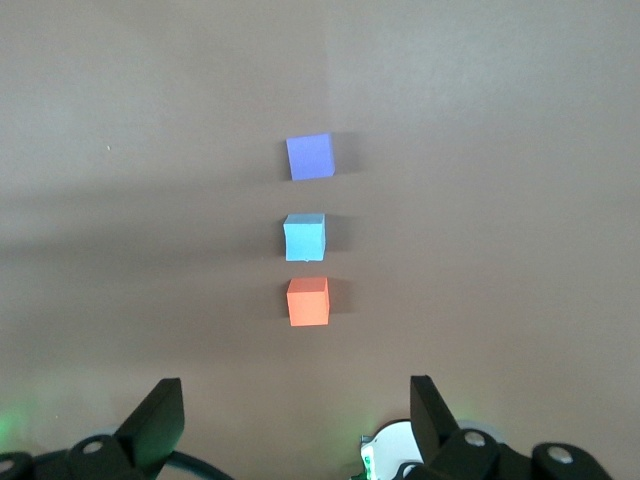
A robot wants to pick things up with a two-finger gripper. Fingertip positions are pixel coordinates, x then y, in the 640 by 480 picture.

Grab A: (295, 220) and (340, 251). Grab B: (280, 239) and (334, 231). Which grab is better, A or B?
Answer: B

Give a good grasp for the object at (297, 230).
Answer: [[282, 236], [330, 236]]

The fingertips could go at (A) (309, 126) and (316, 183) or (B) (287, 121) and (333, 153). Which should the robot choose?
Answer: A

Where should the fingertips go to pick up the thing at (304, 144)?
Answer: [[286, 158], [340, 152]]

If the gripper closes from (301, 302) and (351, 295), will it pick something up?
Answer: No

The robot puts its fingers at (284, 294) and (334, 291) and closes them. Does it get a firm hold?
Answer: Yes

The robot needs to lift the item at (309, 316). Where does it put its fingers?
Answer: [[286, 301], [333, 298]]

